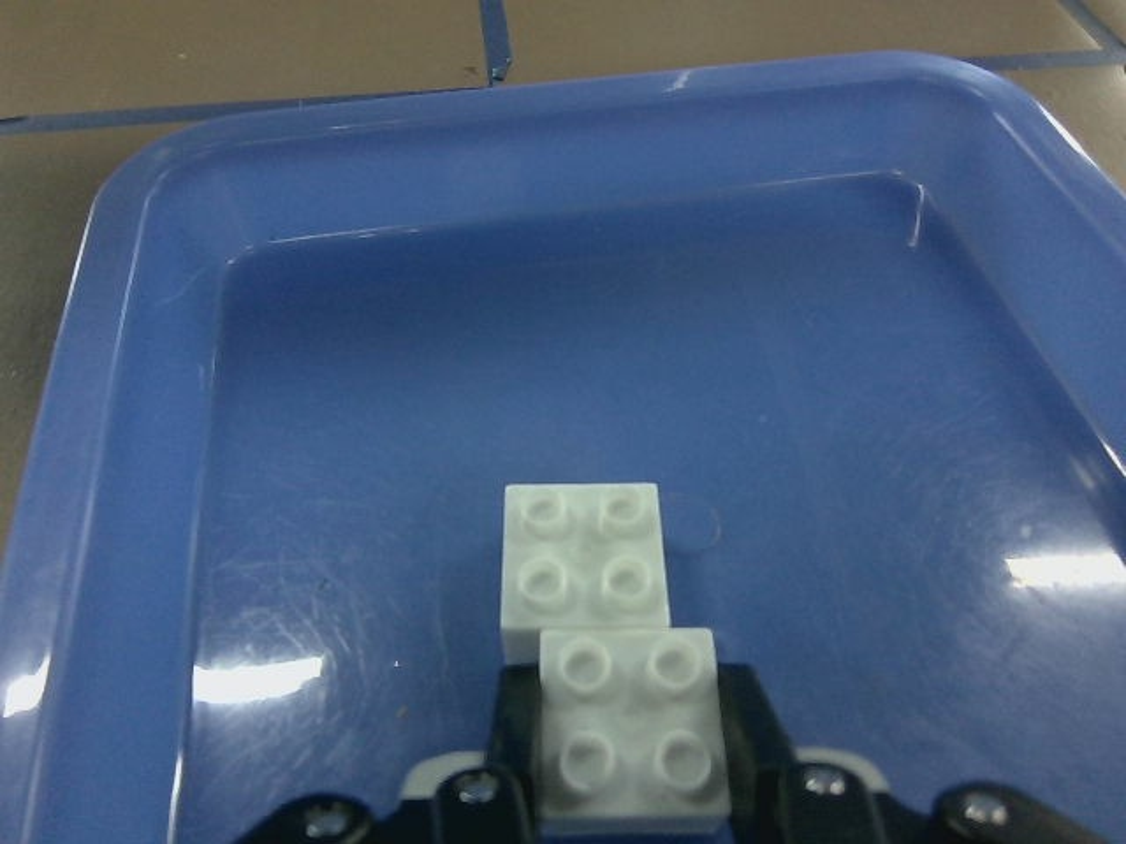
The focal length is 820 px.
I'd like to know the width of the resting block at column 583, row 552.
About 3.2 cm.
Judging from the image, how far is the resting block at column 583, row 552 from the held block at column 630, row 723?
About 3.4 cm.
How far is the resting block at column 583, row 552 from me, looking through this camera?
About 16.1 cm.
